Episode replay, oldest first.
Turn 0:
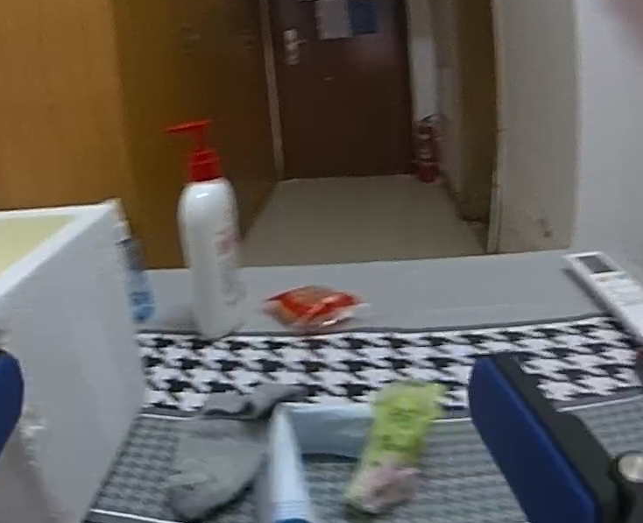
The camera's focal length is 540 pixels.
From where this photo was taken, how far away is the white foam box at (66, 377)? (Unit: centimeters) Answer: Around 27.8 centimeters.
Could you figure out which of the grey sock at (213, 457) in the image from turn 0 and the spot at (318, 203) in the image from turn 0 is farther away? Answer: The spot at (318, 203) in the image from turn 0.
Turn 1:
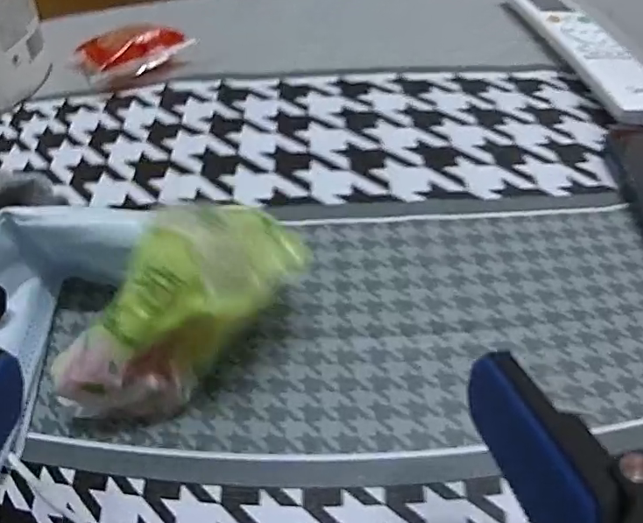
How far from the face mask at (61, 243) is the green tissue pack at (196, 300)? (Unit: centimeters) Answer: Around 7.3 centimeters.
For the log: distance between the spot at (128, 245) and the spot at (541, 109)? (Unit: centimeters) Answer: Around 23.7 centimeters.
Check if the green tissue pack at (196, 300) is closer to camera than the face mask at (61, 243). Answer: Yes.
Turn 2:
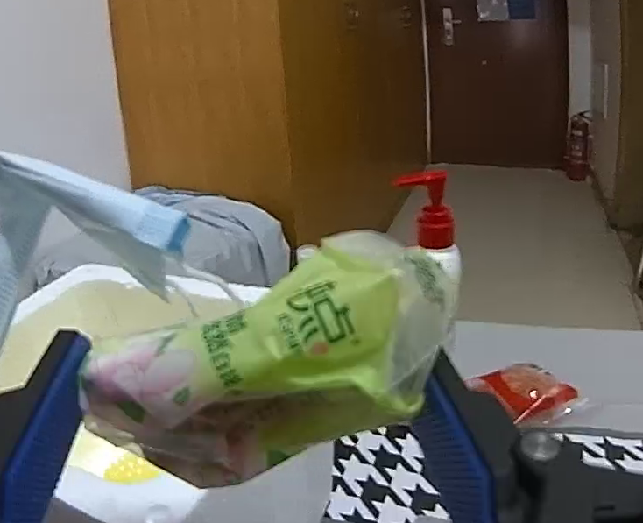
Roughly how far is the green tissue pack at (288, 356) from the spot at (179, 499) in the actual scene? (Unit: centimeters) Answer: Around 10.8 centimeters.
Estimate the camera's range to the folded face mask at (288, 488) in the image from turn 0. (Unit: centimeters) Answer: Around 26.8 centimeters.
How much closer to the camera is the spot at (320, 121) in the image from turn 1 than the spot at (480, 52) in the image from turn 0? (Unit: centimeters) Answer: 230.8 centimeters.
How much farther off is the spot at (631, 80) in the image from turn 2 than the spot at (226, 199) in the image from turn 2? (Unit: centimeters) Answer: Around 65.8 centimeters.
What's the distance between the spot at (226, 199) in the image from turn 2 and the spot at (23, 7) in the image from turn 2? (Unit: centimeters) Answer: Around 82.4 centimeters.
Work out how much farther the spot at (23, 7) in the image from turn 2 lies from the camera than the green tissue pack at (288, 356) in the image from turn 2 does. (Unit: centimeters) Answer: Around 107.4 centimeters.
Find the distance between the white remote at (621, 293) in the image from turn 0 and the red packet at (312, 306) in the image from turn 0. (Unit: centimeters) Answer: Around 31.1 centimeters.
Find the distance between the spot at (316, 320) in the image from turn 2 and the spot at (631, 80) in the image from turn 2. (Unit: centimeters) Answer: Around 281.1 centimeters.
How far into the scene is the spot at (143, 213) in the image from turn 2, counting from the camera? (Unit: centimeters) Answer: Around 18.9 centimeters.
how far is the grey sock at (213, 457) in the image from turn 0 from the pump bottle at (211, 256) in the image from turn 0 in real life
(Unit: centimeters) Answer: Around 19.9 centimeters.
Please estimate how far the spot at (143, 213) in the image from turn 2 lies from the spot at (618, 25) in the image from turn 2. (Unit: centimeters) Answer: Around 292.2 centimeters.
